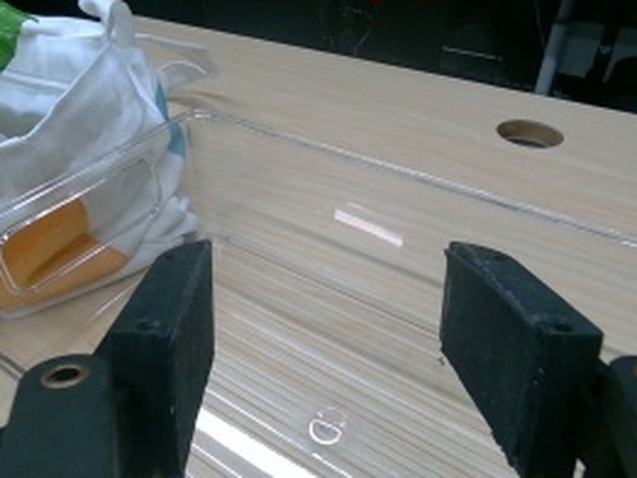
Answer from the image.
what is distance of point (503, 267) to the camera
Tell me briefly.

About 91mm from the camera.

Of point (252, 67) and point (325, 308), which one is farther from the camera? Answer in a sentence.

Point (252, 67), it's more distant.

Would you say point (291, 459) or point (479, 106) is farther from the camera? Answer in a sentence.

Point (479, 106) is farther.

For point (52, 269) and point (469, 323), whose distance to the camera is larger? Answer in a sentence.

The farther one is point (52, 269).

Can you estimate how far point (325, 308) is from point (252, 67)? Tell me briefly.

Just about 349mm.

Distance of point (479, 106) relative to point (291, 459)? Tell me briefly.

Around 362mm, point to point.

